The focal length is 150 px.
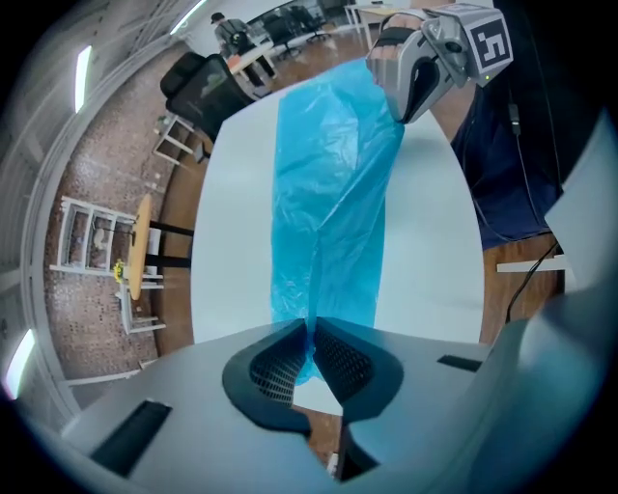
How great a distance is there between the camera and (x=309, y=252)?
21.4 cm

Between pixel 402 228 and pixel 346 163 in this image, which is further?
pixel 346 163

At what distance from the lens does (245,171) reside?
31.0cm

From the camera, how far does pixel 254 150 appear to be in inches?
12.32

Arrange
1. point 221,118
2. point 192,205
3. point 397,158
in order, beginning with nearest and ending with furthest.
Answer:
point 397,158
point 221,118
point 192,205

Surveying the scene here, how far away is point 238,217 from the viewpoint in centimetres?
29.3

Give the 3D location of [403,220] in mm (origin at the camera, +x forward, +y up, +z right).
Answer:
(176, 32, 133)

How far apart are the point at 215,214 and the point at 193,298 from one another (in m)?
0.23

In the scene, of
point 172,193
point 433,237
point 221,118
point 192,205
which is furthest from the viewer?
point 172,193

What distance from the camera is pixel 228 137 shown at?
0.38 meters

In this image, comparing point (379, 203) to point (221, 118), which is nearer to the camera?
point (379, 203)

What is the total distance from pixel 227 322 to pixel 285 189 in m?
0.30

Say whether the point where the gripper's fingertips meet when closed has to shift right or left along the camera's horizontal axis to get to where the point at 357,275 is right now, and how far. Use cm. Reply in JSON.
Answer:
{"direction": "right", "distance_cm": 5.9}

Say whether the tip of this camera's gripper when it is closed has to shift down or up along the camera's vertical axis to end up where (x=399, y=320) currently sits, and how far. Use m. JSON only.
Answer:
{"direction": "down", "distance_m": 0.047}

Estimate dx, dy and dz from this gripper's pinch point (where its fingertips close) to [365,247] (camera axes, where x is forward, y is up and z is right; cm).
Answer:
(7.0, 4.8, 7.0)

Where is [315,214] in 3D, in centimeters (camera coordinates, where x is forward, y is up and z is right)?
(22.2, 4.5, 1.5)

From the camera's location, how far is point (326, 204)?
0.22 metres

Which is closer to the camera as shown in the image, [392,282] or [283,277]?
[392,282]

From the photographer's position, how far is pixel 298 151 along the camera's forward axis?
259mm

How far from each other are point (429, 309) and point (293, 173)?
30.2 centimetres

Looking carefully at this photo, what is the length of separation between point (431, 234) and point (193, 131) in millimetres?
5066

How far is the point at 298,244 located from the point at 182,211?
9.028 feet

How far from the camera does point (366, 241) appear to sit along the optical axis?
0.18 meters

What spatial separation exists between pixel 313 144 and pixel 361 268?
9.52 inches

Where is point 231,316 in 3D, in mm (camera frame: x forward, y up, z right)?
(263, -151, -152)

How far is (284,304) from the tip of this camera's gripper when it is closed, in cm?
12.4

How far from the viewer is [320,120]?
0.25 m
